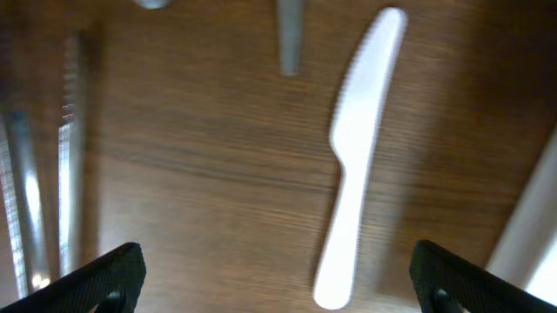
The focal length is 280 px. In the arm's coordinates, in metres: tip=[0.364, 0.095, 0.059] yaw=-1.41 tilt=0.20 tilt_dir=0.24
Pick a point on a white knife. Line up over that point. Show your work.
White knife: at (354, 126)
Going straight down, the gripper lands at: (280, 185)
Gap right in the picture ≈ 0.040 m
Gap up in the picture ≈ 0.035 m
Picture right, in the arm's axes = (cos(yaw), sin(yaw)) = (cos(-1.41), sin(-1.41)) = (0.160, -0.987)
Picture up, in the arm's axes = (-sin(yaw), cos(yaw)) = (0.987, 0.160)
Move = gap right × picture right + gap up × picture up = 0.040 × (0.160, -0.987) + 0.035 × (0.987, 0.160) = (0.041, -0.034) m
Goal = tip + move = (0.364, 0.095) + (0.041, -0.034) = (0.405, 0.061) m
Length of the move = √(0.041² + (-0.034)²) = 0.053 m
Lined up to begin with (within 0.02 m)? 0.053 ≥ 0.02, so no
